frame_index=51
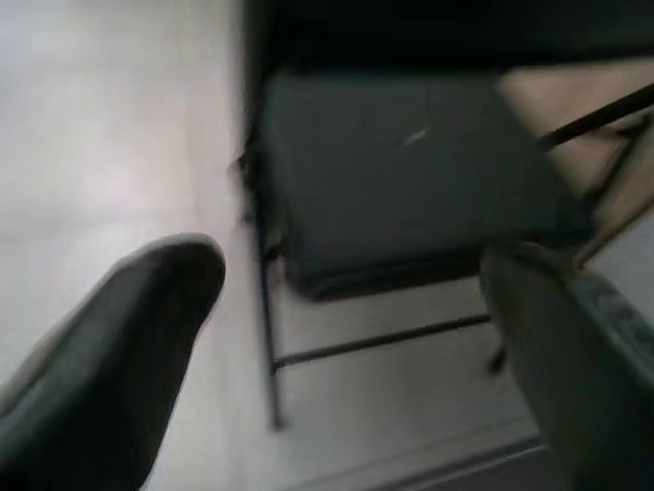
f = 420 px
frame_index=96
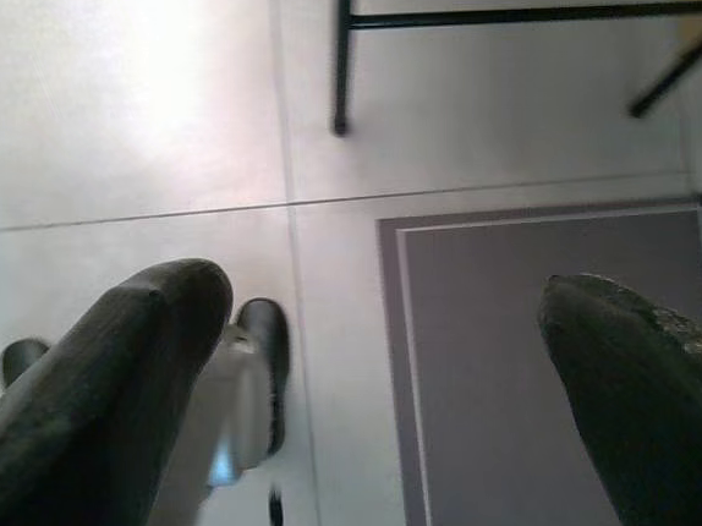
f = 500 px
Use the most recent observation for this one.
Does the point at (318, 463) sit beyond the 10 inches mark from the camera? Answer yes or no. yes
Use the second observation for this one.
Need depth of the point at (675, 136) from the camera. 25.7 inches
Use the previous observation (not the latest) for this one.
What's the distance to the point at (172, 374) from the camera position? 3.0 inches
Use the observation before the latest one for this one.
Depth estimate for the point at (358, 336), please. 32.3 inches
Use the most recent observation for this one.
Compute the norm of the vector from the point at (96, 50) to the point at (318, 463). 23.6 inches
